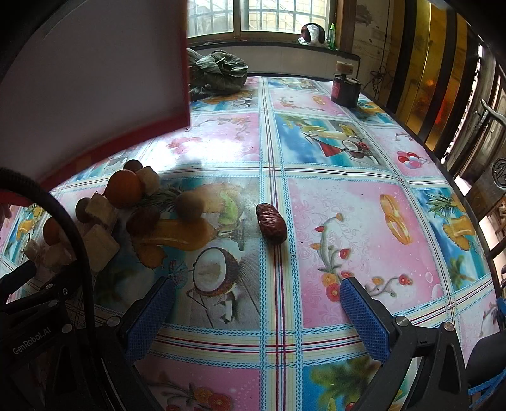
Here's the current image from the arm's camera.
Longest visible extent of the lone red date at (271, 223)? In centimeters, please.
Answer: It measures roughly 3.1 centimeters.
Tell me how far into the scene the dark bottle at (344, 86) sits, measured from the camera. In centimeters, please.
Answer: Depth: 27.2 centimeters.
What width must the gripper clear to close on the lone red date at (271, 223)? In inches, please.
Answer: That'd be about 0.6 inches.
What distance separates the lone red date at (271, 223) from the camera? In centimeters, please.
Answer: Roughly 12.2 centimeters.
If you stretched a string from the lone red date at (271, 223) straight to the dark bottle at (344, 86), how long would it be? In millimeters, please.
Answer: ~341 millimeters
